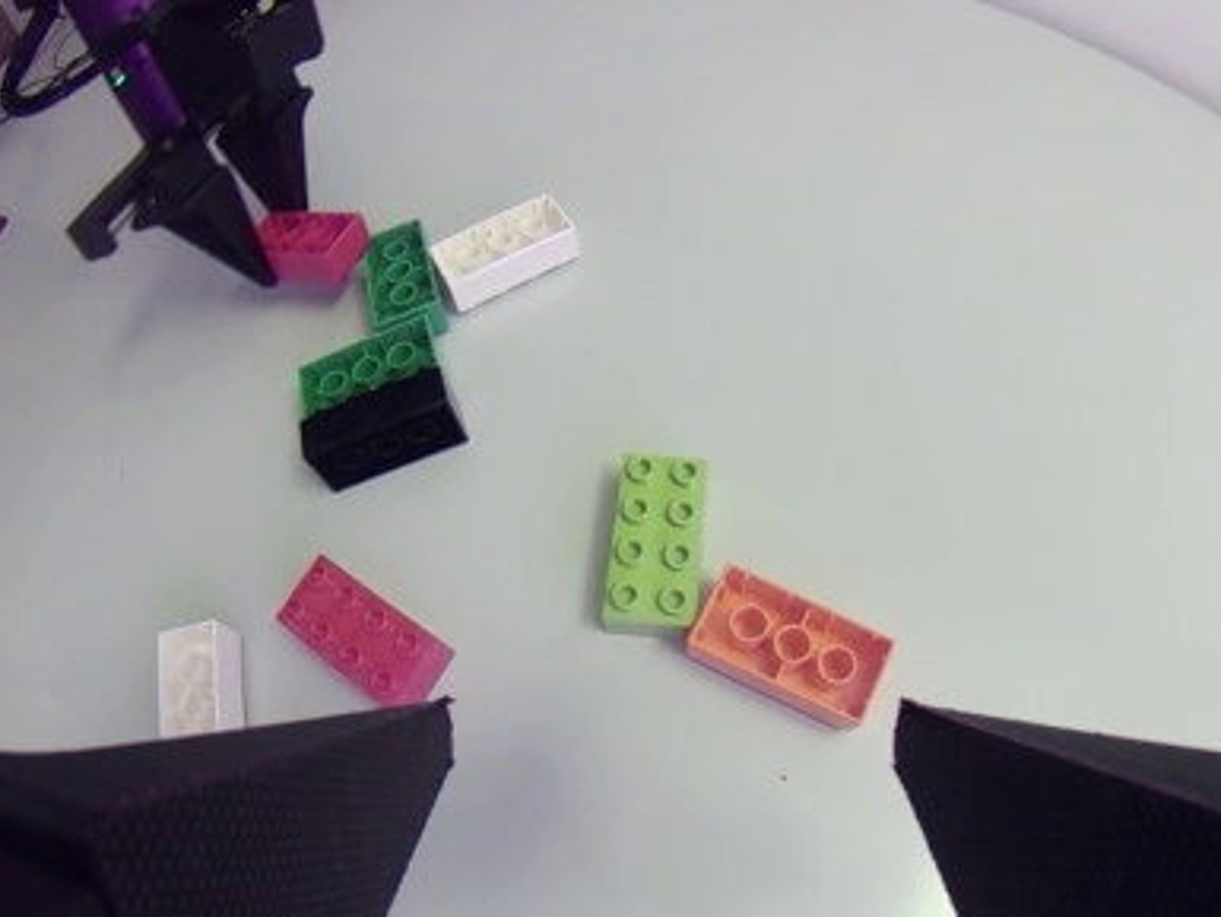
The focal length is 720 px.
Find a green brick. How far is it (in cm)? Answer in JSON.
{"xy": [658, 518], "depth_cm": 25.2}
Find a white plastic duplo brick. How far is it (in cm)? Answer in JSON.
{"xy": [496, 255], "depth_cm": 30.8}
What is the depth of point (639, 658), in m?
0.25
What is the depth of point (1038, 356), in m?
0.30
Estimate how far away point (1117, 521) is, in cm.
27.1
